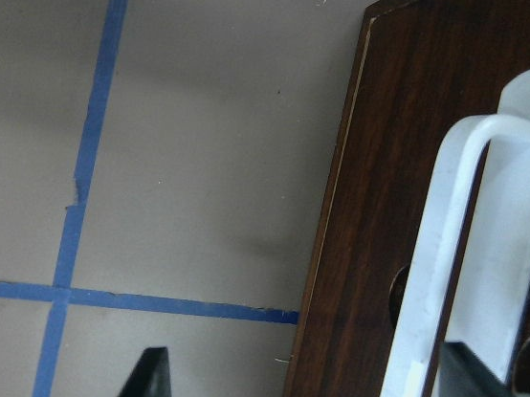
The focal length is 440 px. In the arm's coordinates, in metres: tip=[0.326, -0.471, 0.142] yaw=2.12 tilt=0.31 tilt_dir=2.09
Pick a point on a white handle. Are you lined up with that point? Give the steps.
White handle: pixel (526, 131)
Spot straight below the gripper: (220, 259)
Offset right in the picture: about 0.076 m
Offset up in the picture: about 0.079 m
Picture right, in the arm's axes = (cos(yaw), sin(yaw)) = (cos(2.12), sin(2.12)) = (-0.522, 0.853)
Picture up, in the arm's axes = (-sin(yaw), cos(yaw)) = (-0.853, -0.522)
Move = offset right * picture right + offset up * picture up = 0.076 * (-0.522, 0.853) + 0.079 * (-0.853, -0.522) = (-0.107, 0.024) m
Goal = tip + move = (0.326, -0.471) + (-0.107, 0.024) = (0.219, -0.447) m
Length of the move = sqrt((-0.107)^2 + 0.024^2) = 0.110 m
Lined up (within 0.02 m)? 0.110 >= 0.02, so no
